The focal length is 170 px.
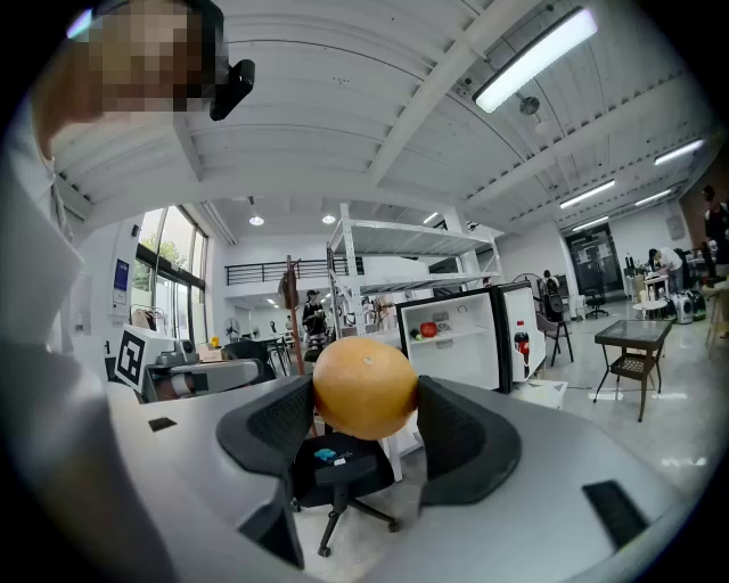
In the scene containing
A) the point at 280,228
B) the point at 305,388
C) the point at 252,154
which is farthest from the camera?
the point at 280,228

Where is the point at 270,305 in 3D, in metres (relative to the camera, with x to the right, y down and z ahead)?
(-3.930, 0.591, 6.591)

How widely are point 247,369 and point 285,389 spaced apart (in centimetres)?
11.8

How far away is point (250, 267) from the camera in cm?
598.5

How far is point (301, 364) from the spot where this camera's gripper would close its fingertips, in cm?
113.2

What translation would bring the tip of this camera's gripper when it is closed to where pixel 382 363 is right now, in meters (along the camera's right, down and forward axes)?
(0.016, -0.012, -0.013)

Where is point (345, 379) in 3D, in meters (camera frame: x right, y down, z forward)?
(-0.011, 0.047, 0.086)

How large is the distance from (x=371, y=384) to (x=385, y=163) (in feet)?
6.705

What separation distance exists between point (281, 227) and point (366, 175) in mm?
5164

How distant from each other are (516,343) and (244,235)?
7.865 meters

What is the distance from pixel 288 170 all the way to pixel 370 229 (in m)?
1.250

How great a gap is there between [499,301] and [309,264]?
256.52 inches

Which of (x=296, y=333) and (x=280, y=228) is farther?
(x=280, y=228)

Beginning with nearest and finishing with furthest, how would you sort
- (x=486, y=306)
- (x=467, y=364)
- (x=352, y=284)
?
(x=486, y=306)
(x=467, y=364)
(x=352, y=284)

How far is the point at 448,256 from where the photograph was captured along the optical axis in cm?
237.6

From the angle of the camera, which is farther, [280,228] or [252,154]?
[280,228]

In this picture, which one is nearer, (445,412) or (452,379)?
(445,412)

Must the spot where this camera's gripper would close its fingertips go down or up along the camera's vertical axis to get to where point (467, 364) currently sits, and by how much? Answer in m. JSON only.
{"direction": "down", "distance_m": 0.335}

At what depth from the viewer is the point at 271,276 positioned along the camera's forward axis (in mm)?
6184

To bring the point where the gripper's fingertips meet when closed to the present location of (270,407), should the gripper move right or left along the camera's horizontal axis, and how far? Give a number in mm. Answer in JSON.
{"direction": "left", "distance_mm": 37}

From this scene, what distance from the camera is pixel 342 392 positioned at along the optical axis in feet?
0.278

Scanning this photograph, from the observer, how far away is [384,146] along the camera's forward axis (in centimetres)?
144.3

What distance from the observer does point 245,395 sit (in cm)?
6.7

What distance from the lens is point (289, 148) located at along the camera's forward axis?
132.5 centimetres

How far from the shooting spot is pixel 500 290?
1.867ft

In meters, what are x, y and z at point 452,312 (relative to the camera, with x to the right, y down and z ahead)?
(0.456, 0.110, 0.841)

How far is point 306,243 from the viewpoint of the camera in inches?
256.21
